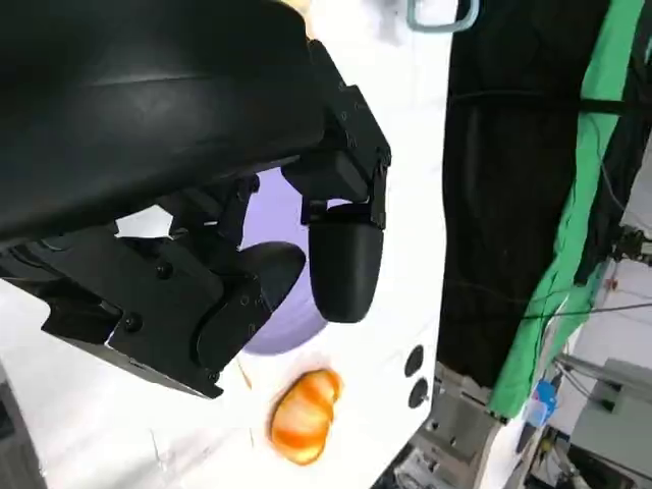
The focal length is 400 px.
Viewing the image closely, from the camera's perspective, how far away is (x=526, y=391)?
3.055 feet

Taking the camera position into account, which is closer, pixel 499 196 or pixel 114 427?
pixel 114 427

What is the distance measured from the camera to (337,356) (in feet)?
1.58

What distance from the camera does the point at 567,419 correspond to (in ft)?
6.31

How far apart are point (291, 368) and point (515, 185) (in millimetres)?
622

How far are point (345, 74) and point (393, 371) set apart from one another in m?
0.43

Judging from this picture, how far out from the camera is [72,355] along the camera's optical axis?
0.825 ft

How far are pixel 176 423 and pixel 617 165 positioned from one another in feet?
3.36

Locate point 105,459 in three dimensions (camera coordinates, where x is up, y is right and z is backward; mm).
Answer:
(-155, -163, -286)

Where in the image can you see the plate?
(290, 306)

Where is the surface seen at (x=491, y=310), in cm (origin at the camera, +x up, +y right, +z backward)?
(-14.7, 36.5, -91.3)

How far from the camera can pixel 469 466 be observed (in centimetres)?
119.4

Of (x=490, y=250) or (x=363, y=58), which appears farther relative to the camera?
(x=490, y=250)

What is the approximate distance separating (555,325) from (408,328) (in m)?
0.60

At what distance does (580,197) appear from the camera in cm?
79.0

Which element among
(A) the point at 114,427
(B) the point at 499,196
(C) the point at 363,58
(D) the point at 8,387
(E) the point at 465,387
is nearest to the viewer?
(D) the point at 8,387

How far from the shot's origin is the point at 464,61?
2.658ft

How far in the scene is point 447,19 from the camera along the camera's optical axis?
0.47 metres
